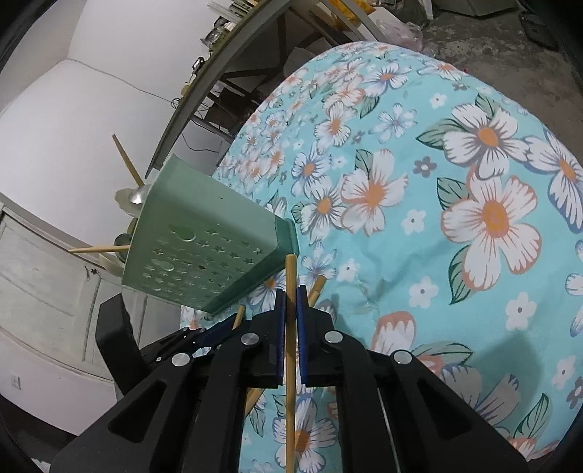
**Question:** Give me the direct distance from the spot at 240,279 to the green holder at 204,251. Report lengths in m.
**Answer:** ~0.058m

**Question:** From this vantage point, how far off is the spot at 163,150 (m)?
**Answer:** 0.865m, roughly.

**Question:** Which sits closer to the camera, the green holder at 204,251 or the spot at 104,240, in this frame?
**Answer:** Pretty sure it's the green holder at 204,251.

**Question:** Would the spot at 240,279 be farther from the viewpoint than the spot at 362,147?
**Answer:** yes

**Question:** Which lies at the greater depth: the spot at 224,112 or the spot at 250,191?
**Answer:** It's the spot at 224,112.

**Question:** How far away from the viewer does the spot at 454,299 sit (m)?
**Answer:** Roughly 0.091m.

